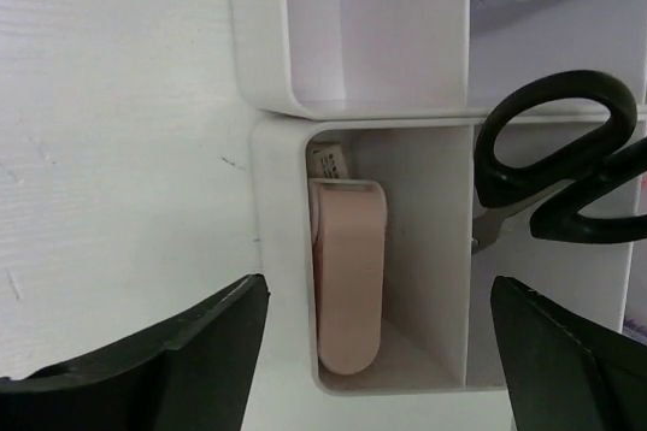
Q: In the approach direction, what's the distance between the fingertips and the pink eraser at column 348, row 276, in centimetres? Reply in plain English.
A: Along where the gripper points, the separation between its tips and the pink eraser at column 348, row 276 is 1.0 centimetres.
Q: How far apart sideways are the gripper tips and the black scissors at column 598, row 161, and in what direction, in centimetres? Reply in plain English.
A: Measured left/right from the fingertips, the black scissors at column 598, row 161 sits 6.3 centimetres to the right.
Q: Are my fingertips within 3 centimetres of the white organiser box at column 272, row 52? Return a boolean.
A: false
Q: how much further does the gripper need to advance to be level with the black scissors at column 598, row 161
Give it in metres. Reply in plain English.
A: The axial distance from the jaws to the black scissors at column 598, row 161 is 0.020 metres.
